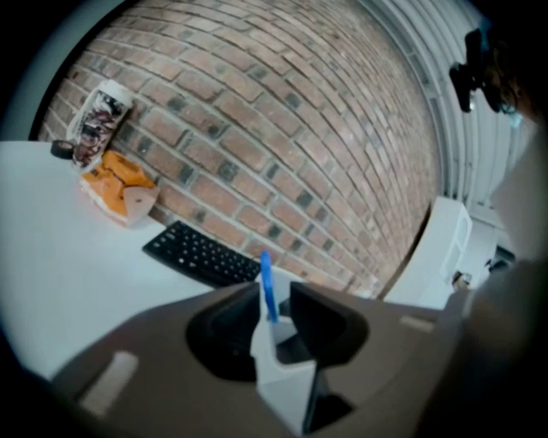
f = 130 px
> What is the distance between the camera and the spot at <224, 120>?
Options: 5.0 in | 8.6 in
8.6 in
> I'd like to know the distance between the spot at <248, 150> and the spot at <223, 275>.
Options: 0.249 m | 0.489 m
0.249 m
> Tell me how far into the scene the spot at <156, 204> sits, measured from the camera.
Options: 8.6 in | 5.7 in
8.6 in
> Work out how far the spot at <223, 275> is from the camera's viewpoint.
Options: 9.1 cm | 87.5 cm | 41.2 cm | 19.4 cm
19.4 cm
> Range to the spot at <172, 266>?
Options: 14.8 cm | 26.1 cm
14.8 cm
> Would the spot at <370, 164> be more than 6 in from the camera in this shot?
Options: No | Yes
Yes
